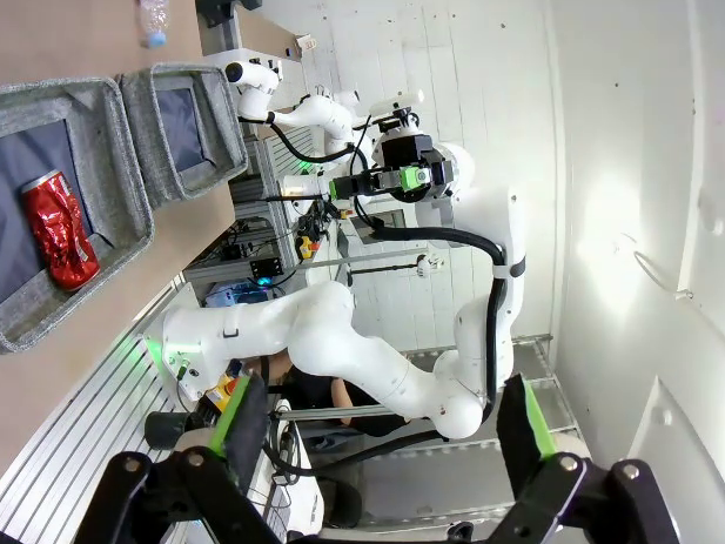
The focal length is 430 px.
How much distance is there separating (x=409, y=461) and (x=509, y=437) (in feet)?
10.325

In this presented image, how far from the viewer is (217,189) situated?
888 millimetres

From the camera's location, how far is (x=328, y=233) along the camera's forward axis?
102.49 inches

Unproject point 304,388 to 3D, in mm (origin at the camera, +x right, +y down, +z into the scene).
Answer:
(-371, 749, 2667)

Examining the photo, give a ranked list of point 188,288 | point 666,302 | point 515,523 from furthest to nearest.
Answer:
point 666,302, point 188,288, point 515,523

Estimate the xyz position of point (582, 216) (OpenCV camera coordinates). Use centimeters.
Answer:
(178.4, -45.6, 314.1)

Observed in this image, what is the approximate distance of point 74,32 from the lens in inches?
16.39

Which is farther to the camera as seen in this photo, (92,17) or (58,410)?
(58,410)

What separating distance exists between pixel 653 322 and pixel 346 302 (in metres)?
2.371

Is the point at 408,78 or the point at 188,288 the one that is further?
the point at 408,78

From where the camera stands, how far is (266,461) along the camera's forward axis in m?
1.039

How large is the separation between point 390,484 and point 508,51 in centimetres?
351.7

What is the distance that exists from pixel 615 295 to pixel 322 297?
8.873 feet

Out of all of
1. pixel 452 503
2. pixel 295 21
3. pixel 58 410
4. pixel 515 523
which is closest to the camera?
pixel 515 523

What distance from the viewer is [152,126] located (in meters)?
0.537

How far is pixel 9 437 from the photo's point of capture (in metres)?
0.295

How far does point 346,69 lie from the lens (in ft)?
10.613

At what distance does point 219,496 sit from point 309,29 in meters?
3.657

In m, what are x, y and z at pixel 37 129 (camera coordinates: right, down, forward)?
(-0.372, -0.165, 0.367)

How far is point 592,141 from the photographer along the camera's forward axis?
9.283 feet

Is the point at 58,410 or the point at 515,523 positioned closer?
the point at 515,523

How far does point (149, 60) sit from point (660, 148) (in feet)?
8.574

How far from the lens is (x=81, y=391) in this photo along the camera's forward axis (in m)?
0.566
